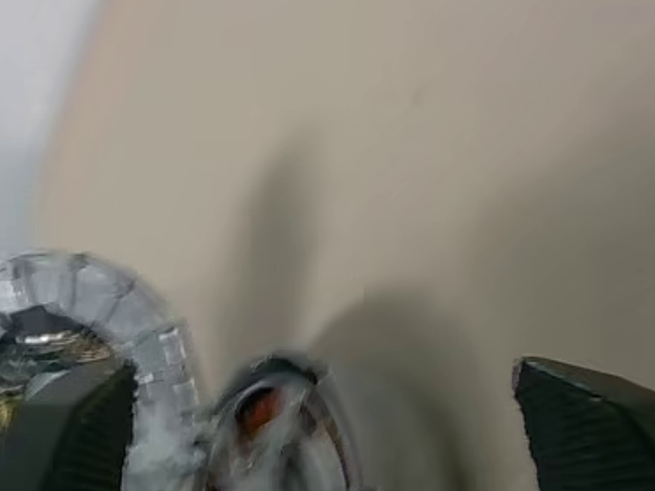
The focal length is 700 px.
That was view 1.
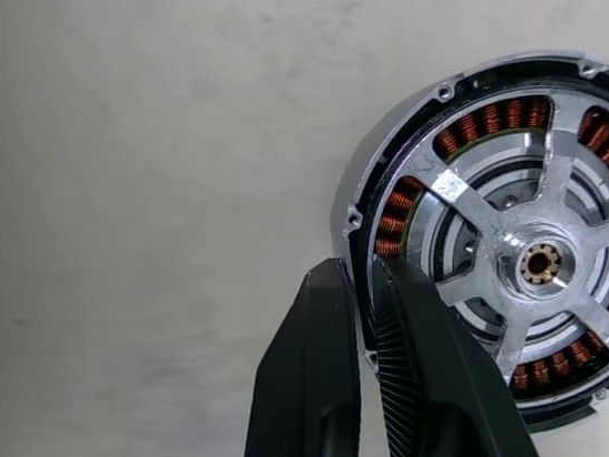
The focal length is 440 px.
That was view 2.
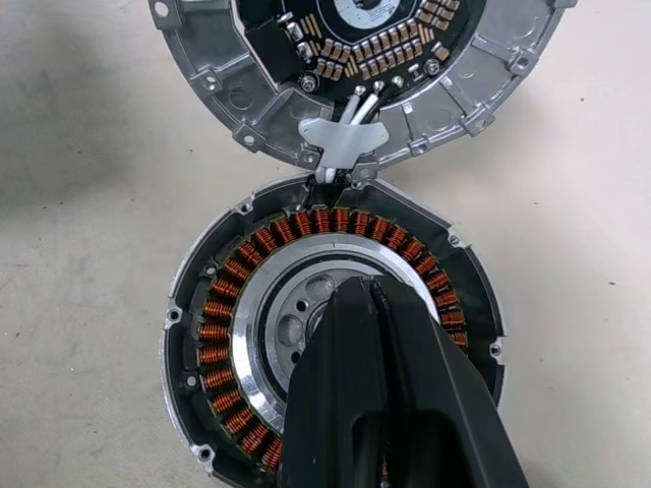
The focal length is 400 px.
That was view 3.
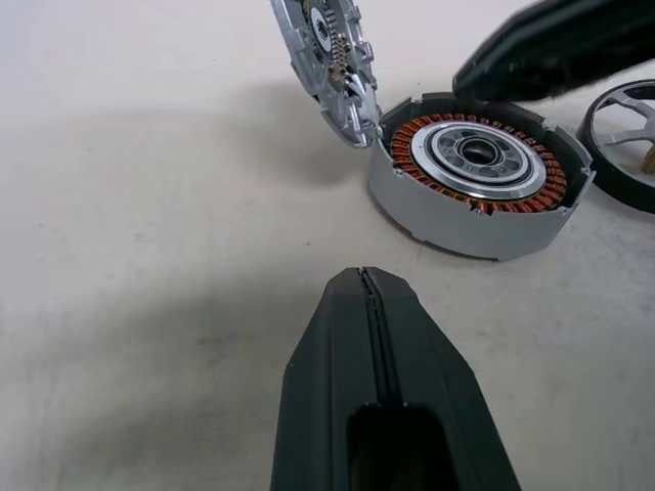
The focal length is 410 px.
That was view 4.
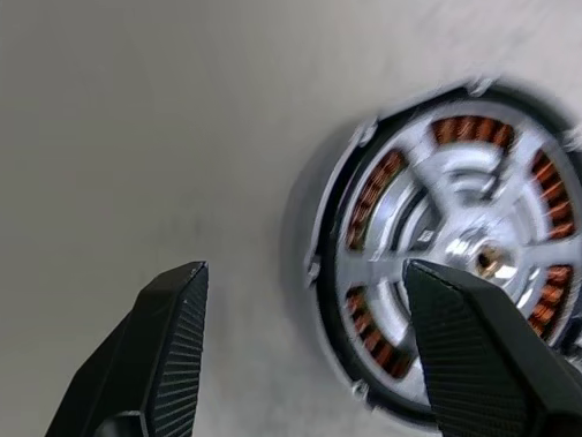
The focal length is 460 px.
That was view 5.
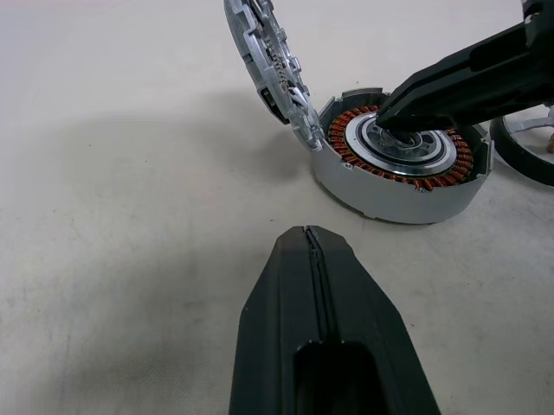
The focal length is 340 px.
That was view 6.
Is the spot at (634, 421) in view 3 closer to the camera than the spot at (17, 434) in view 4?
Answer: no
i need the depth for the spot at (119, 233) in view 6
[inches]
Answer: 6.0 inches
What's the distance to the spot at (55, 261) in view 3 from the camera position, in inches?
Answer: 4.7 inches
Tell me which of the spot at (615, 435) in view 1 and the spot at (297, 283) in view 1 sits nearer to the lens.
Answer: the spot at (615, 435) in view 1
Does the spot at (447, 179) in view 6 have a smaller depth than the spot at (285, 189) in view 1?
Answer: yes
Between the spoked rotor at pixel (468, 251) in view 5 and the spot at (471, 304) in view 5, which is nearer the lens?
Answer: the spot at (471, 304) in view 5
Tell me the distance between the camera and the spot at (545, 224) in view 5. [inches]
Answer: 5.3 inches
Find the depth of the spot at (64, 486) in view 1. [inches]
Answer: 2.6 inches
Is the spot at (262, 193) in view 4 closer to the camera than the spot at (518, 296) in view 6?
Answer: no
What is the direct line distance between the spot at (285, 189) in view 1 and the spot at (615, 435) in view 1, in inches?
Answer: 7.3 inches
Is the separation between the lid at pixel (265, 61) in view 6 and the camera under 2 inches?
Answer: no
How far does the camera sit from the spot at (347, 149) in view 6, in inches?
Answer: 6.8 inches
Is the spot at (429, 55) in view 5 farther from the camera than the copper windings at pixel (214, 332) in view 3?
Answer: yes
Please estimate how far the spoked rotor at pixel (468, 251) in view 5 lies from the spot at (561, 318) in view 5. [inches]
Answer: 1.3 inches
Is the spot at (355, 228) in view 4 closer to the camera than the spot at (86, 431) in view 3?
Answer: no
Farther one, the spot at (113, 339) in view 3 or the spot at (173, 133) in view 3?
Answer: the spot at (173, 133) in view 3
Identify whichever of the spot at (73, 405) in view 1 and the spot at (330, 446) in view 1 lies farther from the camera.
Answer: the spot at (330, 446) in view 1
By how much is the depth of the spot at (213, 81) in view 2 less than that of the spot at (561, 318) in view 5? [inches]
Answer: 1.1 inches
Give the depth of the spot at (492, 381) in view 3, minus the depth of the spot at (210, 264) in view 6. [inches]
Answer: -1.4 inches
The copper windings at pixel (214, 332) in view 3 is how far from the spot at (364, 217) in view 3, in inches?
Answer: 2.1 inches
